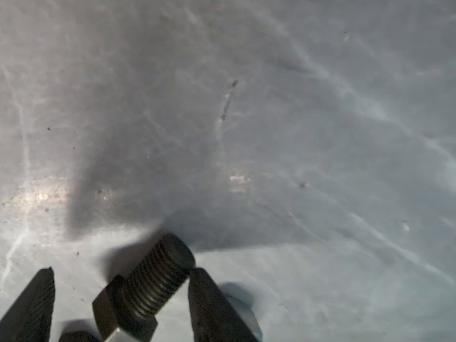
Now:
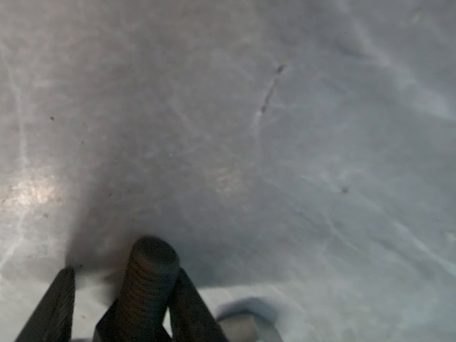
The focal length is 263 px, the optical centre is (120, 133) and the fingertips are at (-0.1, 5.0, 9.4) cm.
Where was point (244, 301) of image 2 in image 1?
[222, 285]
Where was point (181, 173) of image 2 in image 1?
[158, 172]
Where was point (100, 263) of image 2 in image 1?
[94, 251]
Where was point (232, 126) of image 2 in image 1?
[198, 132]
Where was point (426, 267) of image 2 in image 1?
[386, 254]
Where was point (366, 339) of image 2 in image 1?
[338, 323]
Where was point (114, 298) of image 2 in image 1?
[108, 282]
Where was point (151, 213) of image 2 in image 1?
[134, 207]
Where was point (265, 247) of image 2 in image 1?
[236, 236]
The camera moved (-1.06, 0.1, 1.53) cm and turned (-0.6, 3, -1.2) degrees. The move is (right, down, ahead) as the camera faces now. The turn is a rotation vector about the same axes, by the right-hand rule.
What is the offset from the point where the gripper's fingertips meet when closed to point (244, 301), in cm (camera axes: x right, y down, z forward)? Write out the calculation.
Same point in image 1: (222, 285)
Lens distortion: small
Without the rotation = (222, 285) rotated by (0.6, -3, 1.2) degrees = (203, 281)
Disparity in x = 203 − 244 = -41 px
Pixels from centre = 203 − 120 = 83 px
Depth = (focal length × move right − pixels from centre × move ahead) ÷ disparity = (263 × (-1.06) − 83 × 1.53) ÷ (-41) = (-278.78 − 126.99) ÷ (-41) = -405.77 ÷ (-41) = 9.9 cm
Right of the camera ≈ 4.7 cm
Down from the camera ≈ 5.9 cm
From the fingertips = (right, down, depth) − fingertips = (4.7, 5.9, 9.9) − (-0.1, 5.0, 9.4) = (4.8, 0.9, 0.5) cm
Between the fingers? maybe
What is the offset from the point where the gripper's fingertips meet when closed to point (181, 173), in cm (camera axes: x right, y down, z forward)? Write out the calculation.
Same point in image 1: (158, 172)
Lens distortion: small
Without the rotation = (158, 172) rotated by (0.6, -3, 1.2) degrees = (143, 170)
Disparity in x = 143 − 181 = -38 px
Pixels from centre = 143 − 120 = 23 px
Depth = (focal length × move right − pixels from centre × move ahead) ÷ disparity = (263 × (-1.06) − 23 × 1.53) ÷ (-38) = (-278.78 − 35.19) ÷ (-38) = -313.97 ÷ (-38) = 8.3 cm
Right of the camera = (x − centre x) × depth ÷ focal length = (181 − 120) × 8.3 ÷ 263 = 1.9 cm
Down from the camera = (y − centre y) × depth ÷ focal length = (173 − 133) × 8.3 ÷ 263 = 1.3 cm
From the fingertips = (right, down, depth) − fingertips = (1.9, 1.3, 8.3) − (-0.1, 5.0, 9.4) = (2.0, -3.7, -1.1) cm
Between the fingers? no
